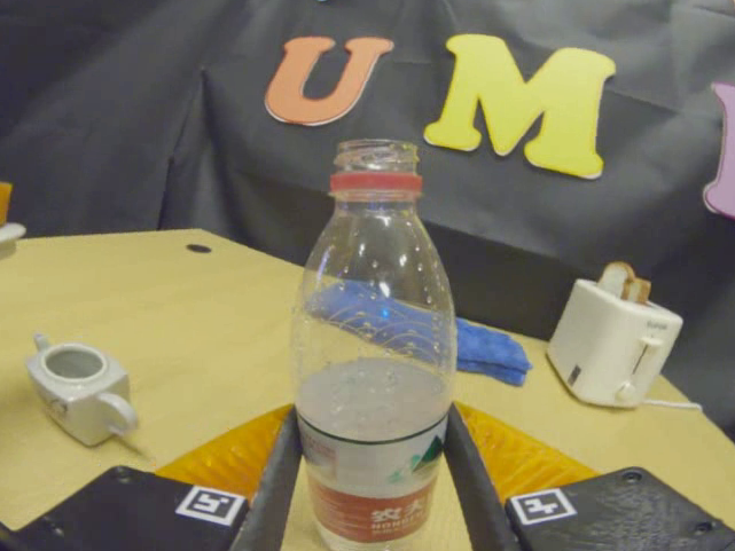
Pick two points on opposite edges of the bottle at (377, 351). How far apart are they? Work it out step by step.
Physical size ≈ 5.4 cm
Edges: (291, 351), (455, 351)
Apparent size = 455 - 291 = 164 px
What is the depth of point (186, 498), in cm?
5.9
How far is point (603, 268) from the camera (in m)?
0.550
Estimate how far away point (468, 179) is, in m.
0.641
